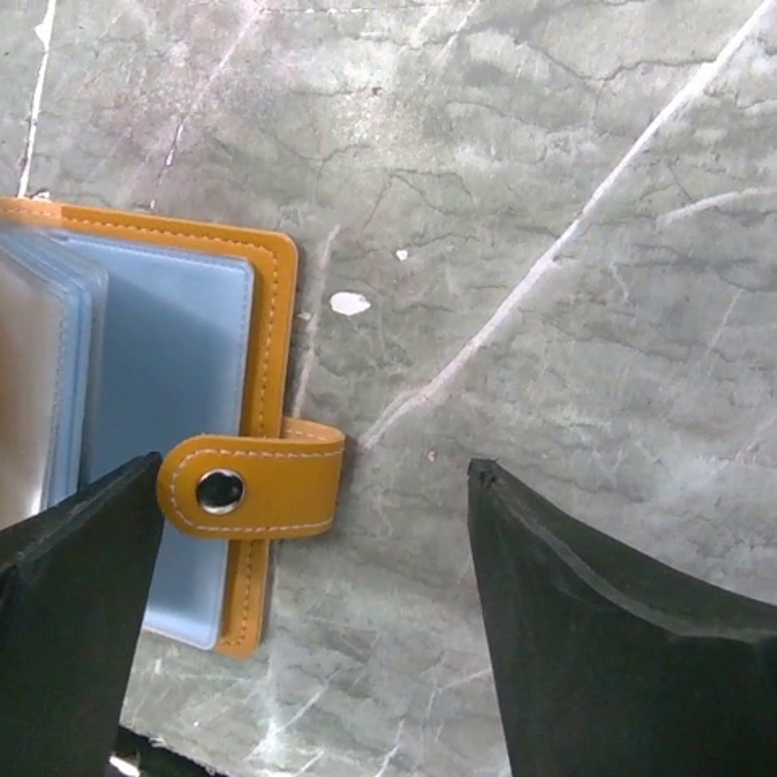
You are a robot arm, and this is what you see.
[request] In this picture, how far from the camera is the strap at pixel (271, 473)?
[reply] Approx. 144 millimetres
